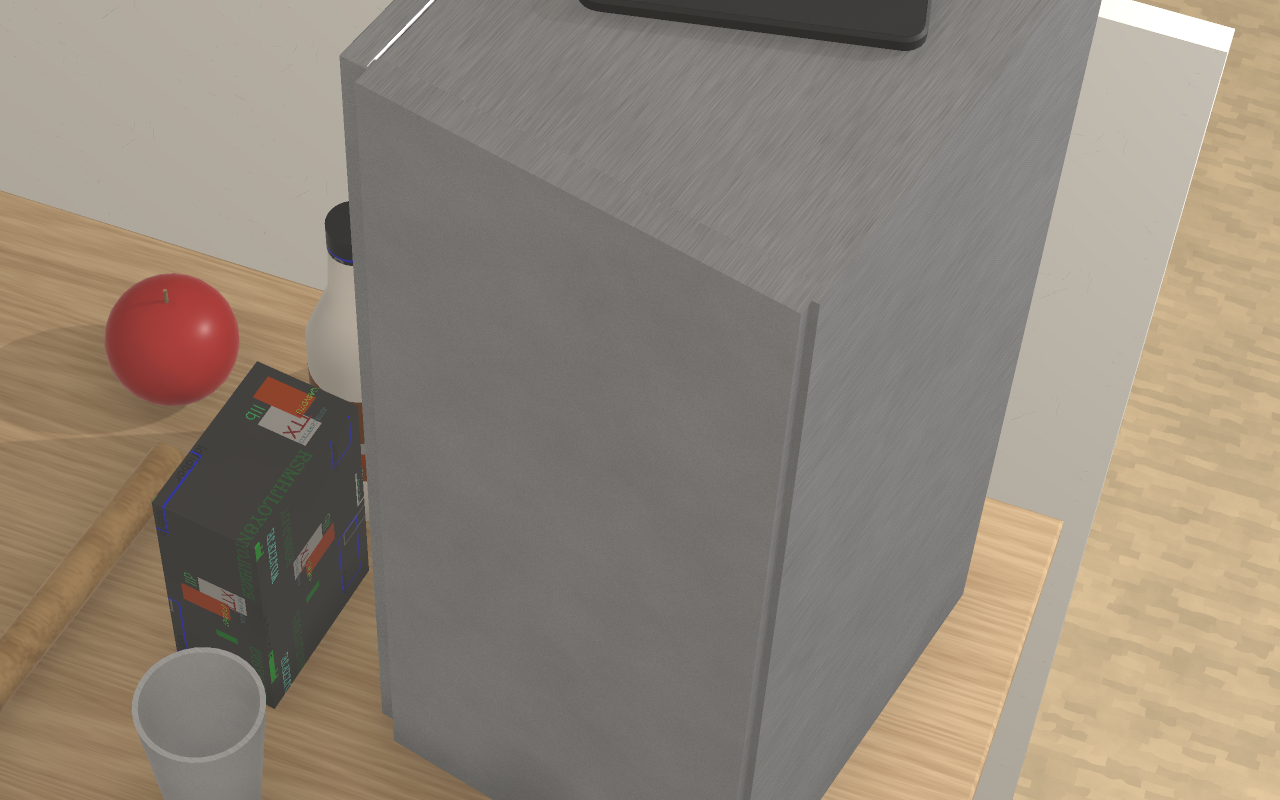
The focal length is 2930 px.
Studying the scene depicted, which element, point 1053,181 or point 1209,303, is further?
point 1209,303

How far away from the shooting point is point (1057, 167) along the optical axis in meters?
1.361

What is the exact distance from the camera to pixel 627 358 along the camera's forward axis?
120.1 cm

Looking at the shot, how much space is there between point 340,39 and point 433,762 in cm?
57.2

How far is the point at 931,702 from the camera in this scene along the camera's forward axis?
1.624 meters

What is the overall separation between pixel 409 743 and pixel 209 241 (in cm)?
69.3

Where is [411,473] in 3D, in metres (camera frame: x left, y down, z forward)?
(0.107, 0.034, 1.374)

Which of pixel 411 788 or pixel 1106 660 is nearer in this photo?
pixel 411 788

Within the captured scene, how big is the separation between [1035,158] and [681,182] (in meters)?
0.231

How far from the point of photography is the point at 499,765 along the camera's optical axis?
154.3cm

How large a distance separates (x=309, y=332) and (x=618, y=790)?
0.996 ft

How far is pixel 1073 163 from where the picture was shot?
1795 mm

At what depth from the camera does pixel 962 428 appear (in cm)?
145.1

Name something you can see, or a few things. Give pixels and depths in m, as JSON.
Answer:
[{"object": "box", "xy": [266, 526], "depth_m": 1.486}]

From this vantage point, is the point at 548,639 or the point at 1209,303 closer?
the point at 548,639

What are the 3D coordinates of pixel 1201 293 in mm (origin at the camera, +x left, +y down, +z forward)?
(-556, -105, 2898)

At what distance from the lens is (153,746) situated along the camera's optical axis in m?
1.463

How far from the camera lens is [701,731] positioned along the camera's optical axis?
1389 millimetres
